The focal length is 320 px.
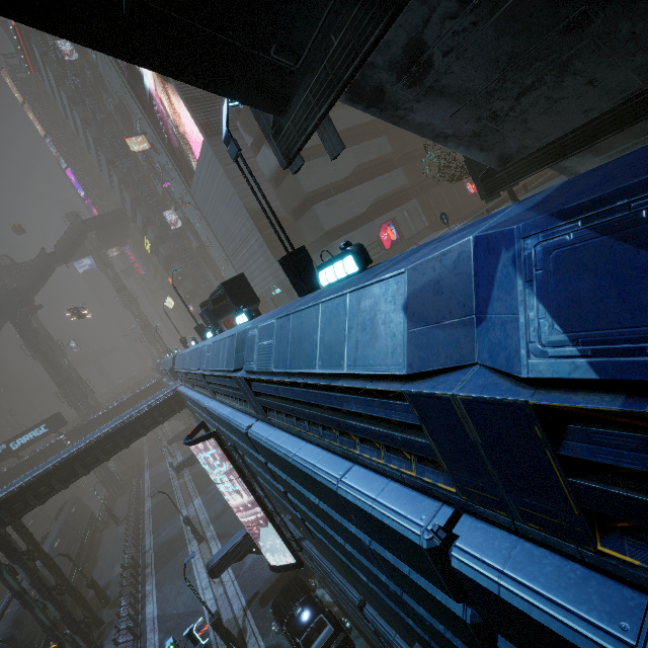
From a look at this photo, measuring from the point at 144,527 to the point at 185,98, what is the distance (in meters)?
40.5

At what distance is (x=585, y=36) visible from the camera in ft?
19.3

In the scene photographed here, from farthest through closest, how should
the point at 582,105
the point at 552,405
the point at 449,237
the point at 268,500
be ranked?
the point at 268,500
the point at 582,105
the point at 449,237
the point at 552,405

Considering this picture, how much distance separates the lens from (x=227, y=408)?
35.6 feet

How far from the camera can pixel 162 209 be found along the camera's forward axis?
42906mm

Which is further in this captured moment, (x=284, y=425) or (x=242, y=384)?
(x=242, y=384)

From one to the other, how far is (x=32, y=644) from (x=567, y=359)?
3579 centimetres

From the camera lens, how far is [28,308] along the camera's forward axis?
50906 mm

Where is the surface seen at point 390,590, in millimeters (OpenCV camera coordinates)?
(998, 4014, 4875)

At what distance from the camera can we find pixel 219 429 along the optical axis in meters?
13.7

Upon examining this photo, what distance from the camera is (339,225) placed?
26312 mm

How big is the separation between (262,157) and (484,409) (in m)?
27.9

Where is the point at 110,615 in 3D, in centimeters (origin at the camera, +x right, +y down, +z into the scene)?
(-1569, 2144, 2386)

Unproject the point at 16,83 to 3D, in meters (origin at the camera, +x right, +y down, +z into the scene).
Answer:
(-63.13, -49.40, 66.56)

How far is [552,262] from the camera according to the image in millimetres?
1796

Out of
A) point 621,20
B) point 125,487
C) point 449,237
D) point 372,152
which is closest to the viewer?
point 449,237

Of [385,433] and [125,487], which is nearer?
[385,433]

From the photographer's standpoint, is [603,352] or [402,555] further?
[402,555]

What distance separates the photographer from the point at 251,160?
26.3m

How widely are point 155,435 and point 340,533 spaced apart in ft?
264

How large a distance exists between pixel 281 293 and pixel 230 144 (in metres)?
21.7

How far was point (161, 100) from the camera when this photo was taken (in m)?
32.1

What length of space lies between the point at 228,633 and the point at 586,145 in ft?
79.6
